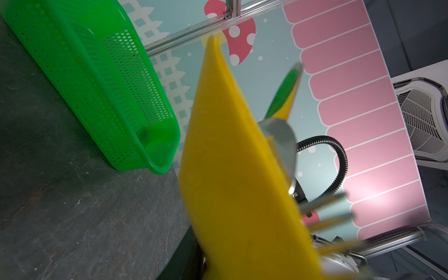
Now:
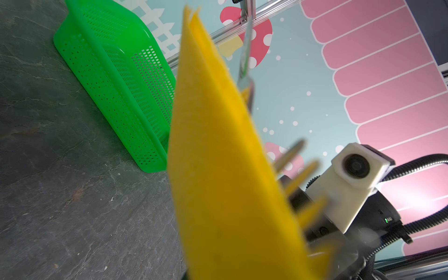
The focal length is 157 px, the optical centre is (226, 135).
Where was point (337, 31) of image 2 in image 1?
[314, 39]
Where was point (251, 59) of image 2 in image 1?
[234, 56]
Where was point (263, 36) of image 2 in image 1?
[247, 34]
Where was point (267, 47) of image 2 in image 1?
[250, 47]
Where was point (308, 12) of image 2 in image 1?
[289, 16]
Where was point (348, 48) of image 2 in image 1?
[322, 56]
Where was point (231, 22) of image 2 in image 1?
[215, 15]
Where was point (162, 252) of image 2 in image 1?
[138, 256]
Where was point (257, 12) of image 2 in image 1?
[241, 10]
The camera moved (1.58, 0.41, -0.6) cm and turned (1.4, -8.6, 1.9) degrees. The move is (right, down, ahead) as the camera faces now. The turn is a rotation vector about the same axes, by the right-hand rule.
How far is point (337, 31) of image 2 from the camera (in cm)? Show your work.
Match in image 1: (314, 39)
Lens distortion: small, but non-square pixels can throw off triangulation
Depth by eye ≈ 59.6 cm
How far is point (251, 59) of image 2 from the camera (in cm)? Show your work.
Match in image 1: (234, 56)
Lens distortion: small, but non-square pixels can throw off triangulation
Depth by eye ≈ 65.7 cm
